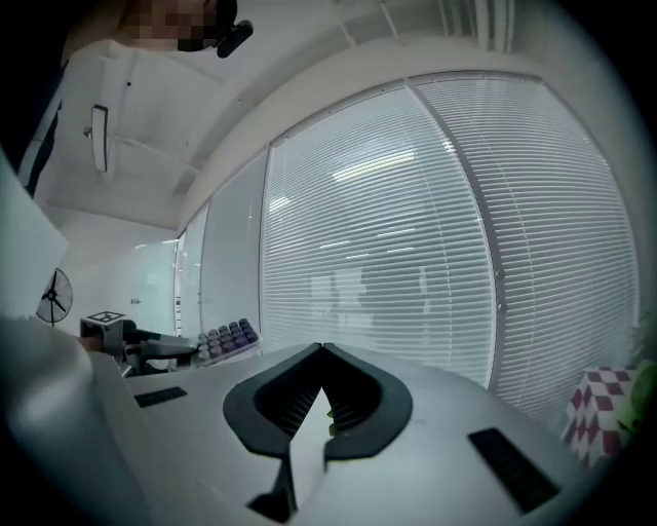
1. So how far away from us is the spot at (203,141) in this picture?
1530 millimetres
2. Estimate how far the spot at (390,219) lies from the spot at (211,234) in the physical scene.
1535 millimetres
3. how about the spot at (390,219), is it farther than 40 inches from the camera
No
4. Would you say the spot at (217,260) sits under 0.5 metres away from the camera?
No
